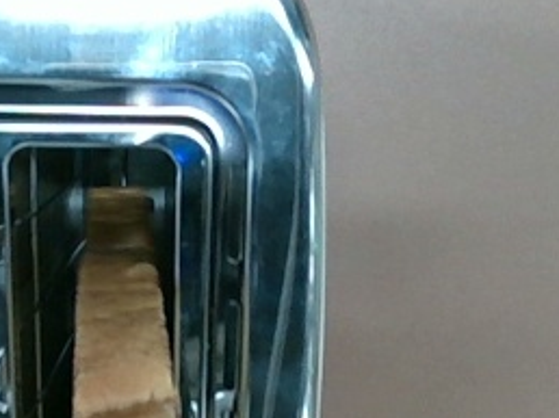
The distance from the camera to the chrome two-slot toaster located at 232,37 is 17.4 cm.
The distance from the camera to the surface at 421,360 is 38.7 cm.
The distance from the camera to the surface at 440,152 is 37.2 cm.
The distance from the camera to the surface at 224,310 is 18.5 cm.
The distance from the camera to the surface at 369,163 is 37.0 cm.
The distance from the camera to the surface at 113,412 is 12.7 cm.
